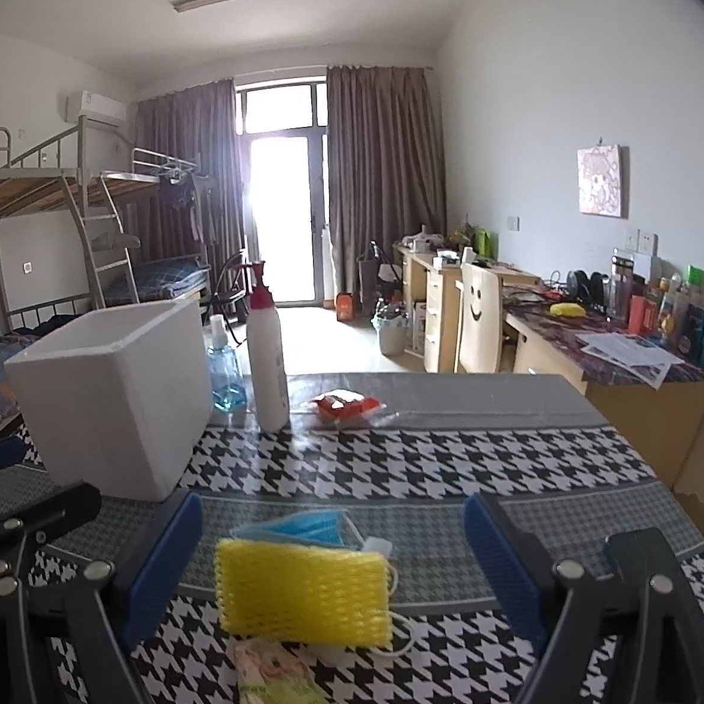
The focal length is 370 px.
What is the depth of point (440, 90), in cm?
267.8
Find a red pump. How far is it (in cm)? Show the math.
Location: (261, 298)
Edges: (262, 261), (262, 309)
Apparent span = 309 - 261 = 48 px
Physical span: about 5.2 cm
Depth = focal length * physical span / apparent span = 370 * 5.2 / 48 = 40.1 cm
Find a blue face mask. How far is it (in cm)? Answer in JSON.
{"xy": [302, 526], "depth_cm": 25.8}
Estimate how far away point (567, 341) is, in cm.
71.9
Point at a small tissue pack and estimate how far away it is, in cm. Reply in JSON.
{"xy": [278, 692], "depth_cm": 14.5}
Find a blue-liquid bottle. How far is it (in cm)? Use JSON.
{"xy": [225, 377], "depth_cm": 47.7}
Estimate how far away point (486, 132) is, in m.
1.96
